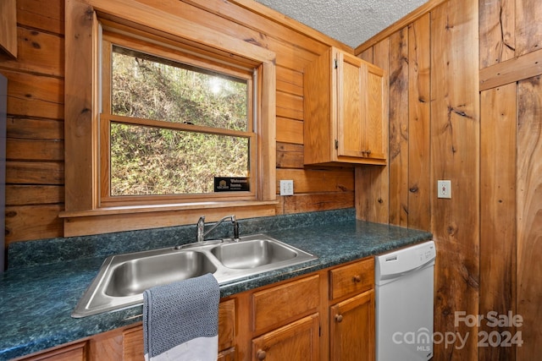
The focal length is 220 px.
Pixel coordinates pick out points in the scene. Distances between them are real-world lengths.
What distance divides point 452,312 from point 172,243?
181 cm

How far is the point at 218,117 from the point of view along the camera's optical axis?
1528 millimetres

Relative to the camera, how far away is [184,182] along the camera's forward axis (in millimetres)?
1393

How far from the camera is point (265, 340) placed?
0.88 metres

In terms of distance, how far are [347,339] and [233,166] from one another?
123 centimetres

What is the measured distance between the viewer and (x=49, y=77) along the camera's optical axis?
1.02 meters

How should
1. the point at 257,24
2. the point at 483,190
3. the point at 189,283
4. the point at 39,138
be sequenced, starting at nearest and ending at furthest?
the point at 189,283
the point at 39,138
the point at 483,190
the point at 257,24

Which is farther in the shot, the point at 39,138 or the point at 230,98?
the point at 230,98

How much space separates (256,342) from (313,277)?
0.35m

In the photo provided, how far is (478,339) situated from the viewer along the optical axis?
1304 mm

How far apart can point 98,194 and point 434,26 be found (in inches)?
92.0

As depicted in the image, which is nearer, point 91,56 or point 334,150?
point 91,56

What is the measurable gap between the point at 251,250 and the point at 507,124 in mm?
1620

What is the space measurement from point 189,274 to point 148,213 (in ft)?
1.31

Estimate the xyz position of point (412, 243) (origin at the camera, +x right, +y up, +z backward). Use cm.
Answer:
(89, -40, -138)

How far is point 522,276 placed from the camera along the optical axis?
1159 mm

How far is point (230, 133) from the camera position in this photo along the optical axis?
1526 millimetres

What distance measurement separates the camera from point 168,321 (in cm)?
64

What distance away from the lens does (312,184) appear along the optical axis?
1.80m

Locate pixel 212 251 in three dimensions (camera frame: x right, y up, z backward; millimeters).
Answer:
(-327, -395, -1212)

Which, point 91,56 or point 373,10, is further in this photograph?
point 373,10

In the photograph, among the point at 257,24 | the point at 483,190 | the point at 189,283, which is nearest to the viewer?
the point at 189,283

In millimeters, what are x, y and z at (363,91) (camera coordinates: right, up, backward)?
(691, 662, -1627)
